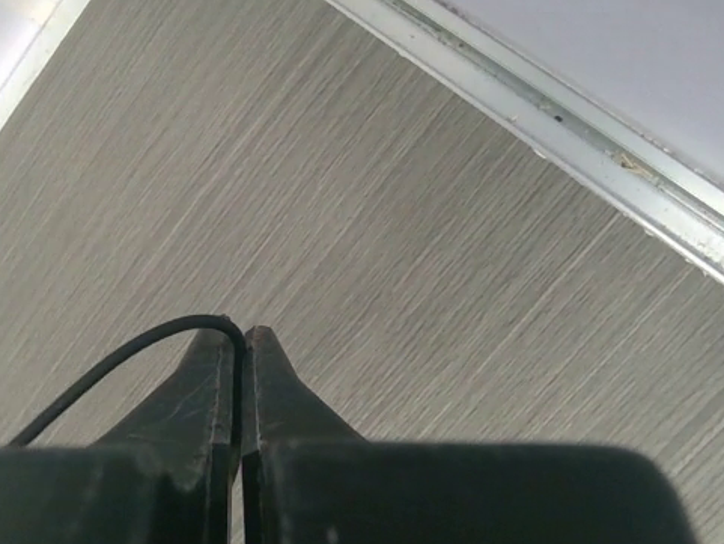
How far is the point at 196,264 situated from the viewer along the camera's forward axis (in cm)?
36.6

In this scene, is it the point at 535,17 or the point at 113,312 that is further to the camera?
the point at 113,312

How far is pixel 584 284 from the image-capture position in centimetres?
32.8

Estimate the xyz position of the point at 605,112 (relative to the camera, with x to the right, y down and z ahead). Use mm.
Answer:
(112, -75, 326)

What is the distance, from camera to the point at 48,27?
1.318ft

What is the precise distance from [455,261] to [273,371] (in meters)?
0.239

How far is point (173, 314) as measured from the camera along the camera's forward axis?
1.206 feet

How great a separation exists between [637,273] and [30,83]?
37.3cm

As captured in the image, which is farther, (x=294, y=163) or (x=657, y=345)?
(x=294, y=163)

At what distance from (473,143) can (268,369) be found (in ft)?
0.836

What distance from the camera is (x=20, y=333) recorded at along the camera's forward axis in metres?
0.387

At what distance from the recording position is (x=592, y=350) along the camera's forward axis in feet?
1.070

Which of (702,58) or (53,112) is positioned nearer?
(702,58)

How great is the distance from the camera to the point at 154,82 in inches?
14.93

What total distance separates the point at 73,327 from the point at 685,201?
1.097ft

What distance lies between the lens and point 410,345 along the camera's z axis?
34.2cm

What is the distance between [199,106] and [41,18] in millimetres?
139

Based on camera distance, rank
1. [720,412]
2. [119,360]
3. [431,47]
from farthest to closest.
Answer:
[119,360], [431,47], [720,412]

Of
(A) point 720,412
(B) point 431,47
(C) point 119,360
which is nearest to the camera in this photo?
(A) point 720,412

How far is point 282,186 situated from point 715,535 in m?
0.259

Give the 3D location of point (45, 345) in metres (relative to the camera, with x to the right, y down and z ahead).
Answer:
(-0.198, 0.047, 0.383)

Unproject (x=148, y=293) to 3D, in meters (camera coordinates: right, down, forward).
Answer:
(-0.126, 0.013, 0.371)

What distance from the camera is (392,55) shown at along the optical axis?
1.155 feet
